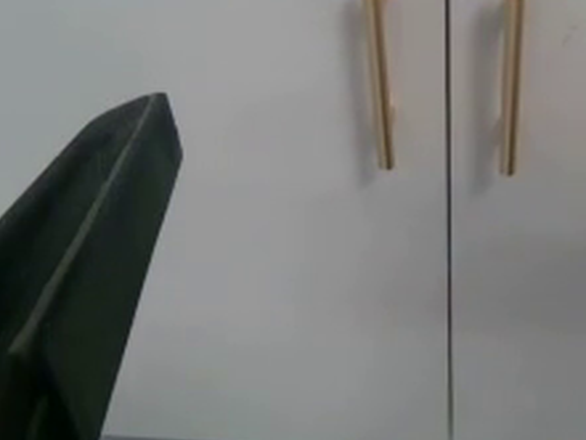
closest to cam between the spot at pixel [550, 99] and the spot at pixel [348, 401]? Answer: The spot at pixel [550, 99] is in front.
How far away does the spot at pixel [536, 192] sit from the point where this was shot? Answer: Around 0.558 m.
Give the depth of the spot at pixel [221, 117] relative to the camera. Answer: About 0.545 m from the camera.
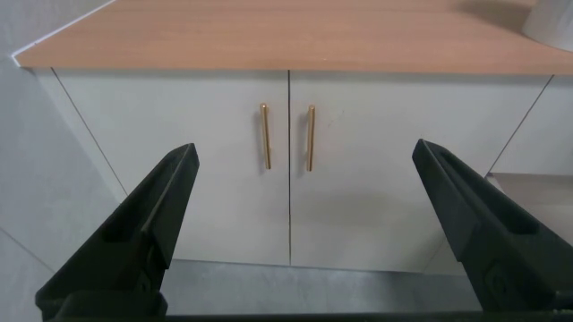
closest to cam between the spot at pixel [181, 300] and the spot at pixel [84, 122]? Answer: The spot at pixel [84, 122] is in front.
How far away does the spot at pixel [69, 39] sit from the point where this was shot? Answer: Around 0.447 m.
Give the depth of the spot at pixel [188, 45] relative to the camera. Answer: About 0.428 m from the camera.
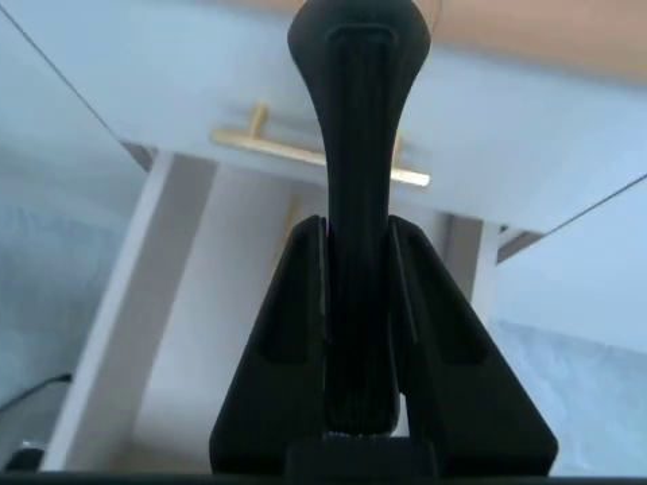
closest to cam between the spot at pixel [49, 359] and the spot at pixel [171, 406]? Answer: The spot at pixel [171, 406] is in front.
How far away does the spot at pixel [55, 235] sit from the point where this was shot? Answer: Around 0.868 m.
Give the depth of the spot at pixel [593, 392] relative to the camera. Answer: About 0.794 m from the camera.
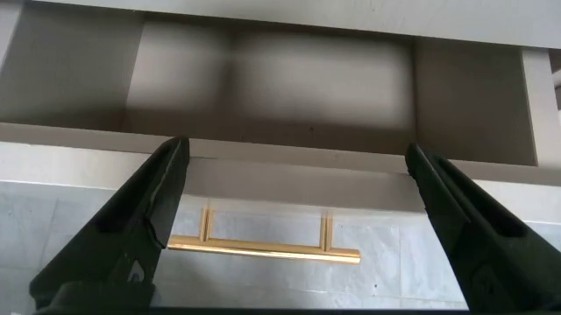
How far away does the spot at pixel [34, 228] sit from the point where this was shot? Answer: Around 0.569 m.
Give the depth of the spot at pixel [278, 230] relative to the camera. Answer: About 0.599 m from the camera.
